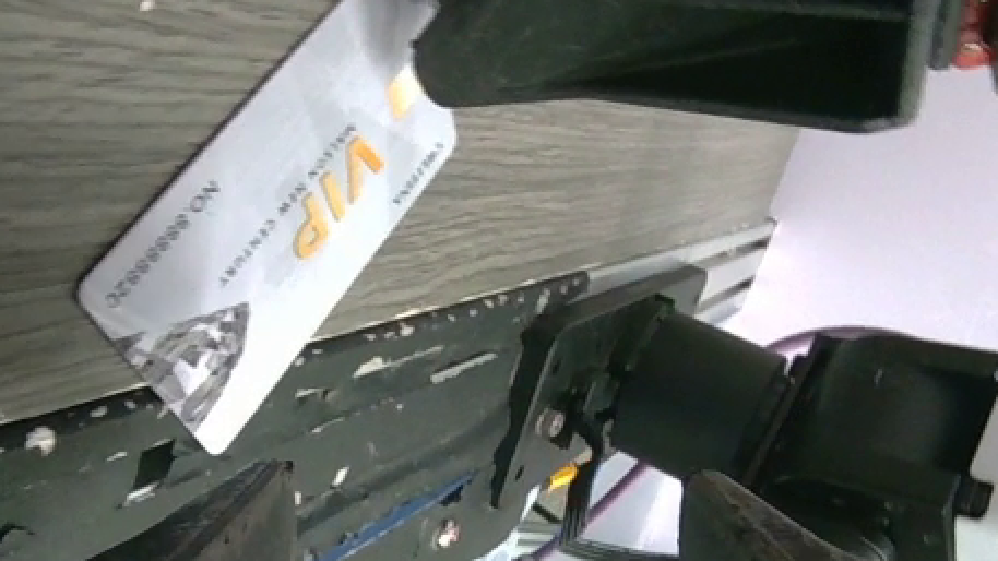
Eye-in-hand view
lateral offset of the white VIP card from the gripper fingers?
left by 4.5 centimetres

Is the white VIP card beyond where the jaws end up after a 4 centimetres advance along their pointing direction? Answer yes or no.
no

